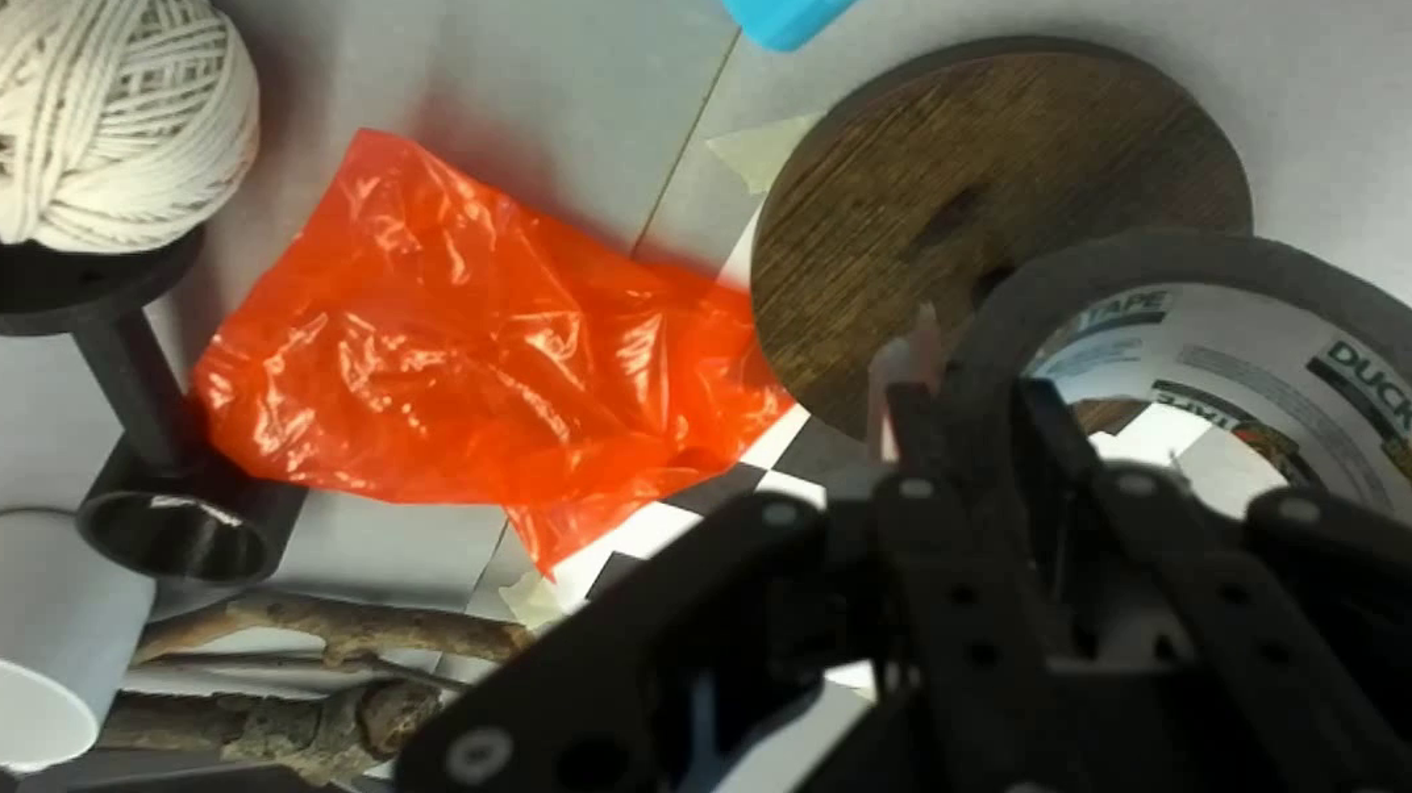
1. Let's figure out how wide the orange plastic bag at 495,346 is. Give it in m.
Something like 0.179 meters.
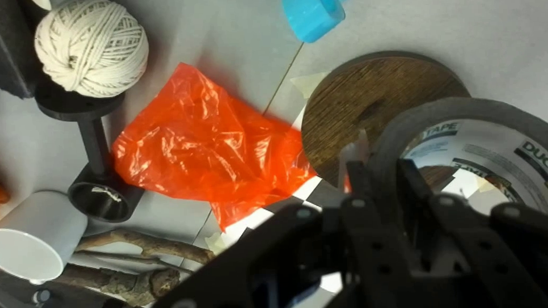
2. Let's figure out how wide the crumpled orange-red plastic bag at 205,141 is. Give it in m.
Something like 0.180 meters.
